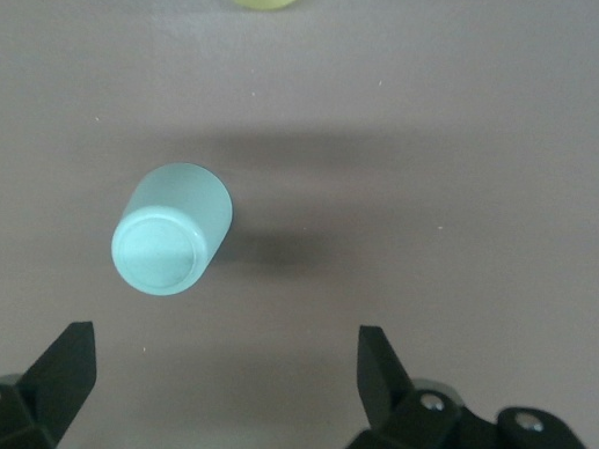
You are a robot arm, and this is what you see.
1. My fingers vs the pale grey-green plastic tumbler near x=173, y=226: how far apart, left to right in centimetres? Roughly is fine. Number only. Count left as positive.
4
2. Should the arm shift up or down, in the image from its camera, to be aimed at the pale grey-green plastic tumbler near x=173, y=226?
up
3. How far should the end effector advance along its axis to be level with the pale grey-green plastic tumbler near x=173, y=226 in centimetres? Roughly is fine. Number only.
10
